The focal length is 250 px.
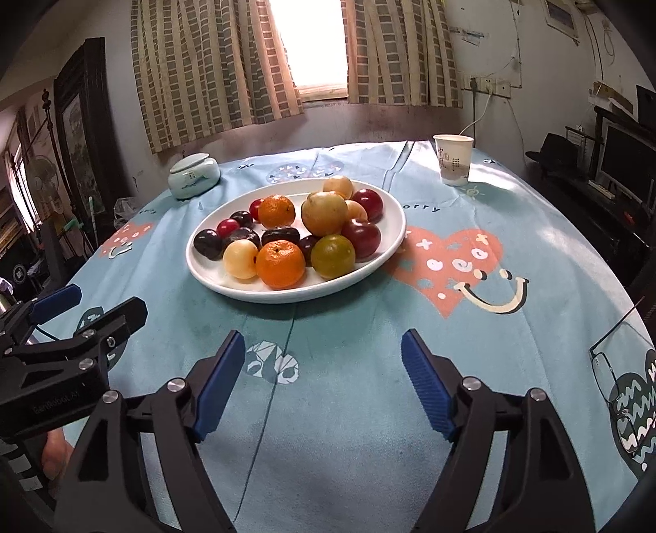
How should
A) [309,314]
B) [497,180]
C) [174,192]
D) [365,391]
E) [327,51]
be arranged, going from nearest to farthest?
[365,391], [309,314], [497,180], [174,192], [327,51]

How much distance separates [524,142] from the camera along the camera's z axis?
830 millimetres

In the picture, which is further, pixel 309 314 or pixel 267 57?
pixel 267 57

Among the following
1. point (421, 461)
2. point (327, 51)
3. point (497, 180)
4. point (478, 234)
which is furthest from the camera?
point (327, 51)

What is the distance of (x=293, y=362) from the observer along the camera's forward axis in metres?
0.178

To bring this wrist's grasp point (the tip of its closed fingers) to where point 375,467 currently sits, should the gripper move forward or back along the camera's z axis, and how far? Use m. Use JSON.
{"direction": "back", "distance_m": 0.019}

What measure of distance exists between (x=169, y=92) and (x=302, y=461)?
1416mm

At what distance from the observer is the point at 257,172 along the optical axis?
1.786 feet

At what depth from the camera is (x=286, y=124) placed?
1.021 meters

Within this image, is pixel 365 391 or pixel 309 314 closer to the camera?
pixel 365 391

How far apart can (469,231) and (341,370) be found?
0.736 feet

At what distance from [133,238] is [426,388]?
54.8 cm

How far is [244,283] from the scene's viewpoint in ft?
0.791

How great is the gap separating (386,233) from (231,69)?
997mm

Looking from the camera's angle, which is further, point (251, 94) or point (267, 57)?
point (251, 94)

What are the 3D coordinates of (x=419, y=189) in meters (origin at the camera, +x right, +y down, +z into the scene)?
(0.149, -0.123, 0.366)

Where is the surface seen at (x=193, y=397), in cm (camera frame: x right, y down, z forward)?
(-4.3, 4.3, 6.7)

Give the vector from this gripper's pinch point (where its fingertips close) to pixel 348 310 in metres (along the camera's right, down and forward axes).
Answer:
(0.019, -0.001, 0.079)

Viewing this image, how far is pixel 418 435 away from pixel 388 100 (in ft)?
3.321

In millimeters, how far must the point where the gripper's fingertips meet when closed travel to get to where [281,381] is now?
67

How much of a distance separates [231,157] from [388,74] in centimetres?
84.8

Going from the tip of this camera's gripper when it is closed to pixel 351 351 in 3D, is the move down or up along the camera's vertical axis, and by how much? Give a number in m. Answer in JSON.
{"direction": "down", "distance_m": 0.025}

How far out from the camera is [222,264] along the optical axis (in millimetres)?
272

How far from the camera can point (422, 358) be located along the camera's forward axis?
90mm

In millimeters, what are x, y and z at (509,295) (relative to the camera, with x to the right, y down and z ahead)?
(168, 25, 184)

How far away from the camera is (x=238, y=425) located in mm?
141

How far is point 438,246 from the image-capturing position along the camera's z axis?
0.257 meters
